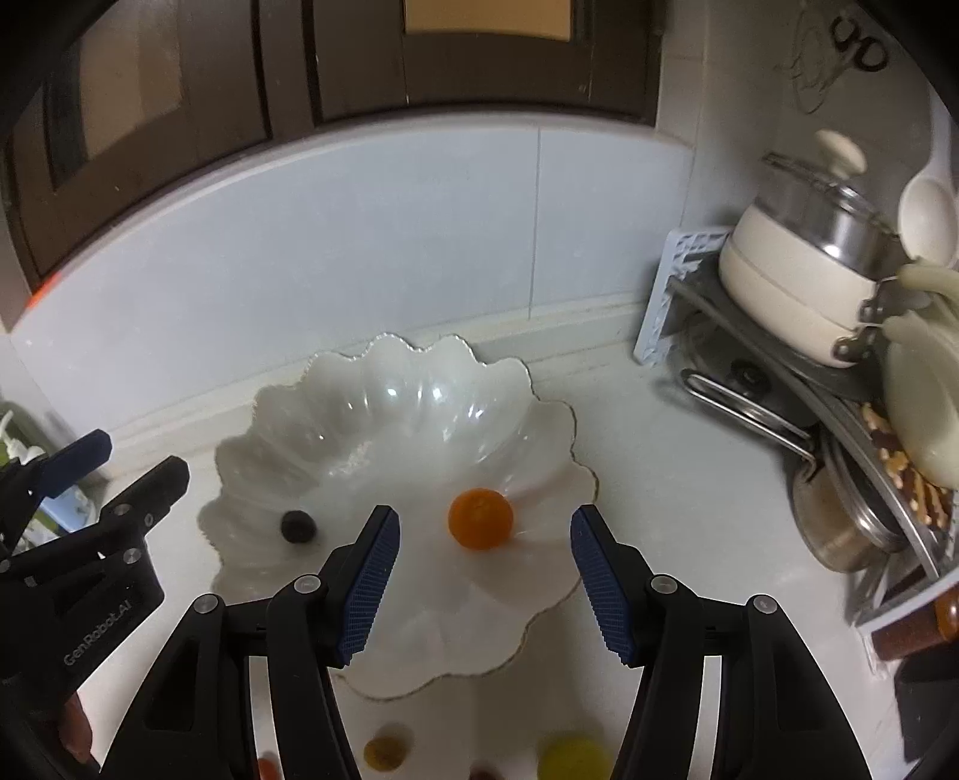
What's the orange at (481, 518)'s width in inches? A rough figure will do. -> 2 inches.
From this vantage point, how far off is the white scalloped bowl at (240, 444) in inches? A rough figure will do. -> 10 inches.
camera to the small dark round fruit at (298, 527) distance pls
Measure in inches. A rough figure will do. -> 10 inches.
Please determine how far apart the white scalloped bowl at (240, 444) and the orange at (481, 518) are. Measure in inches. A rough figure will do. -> 8 inches.
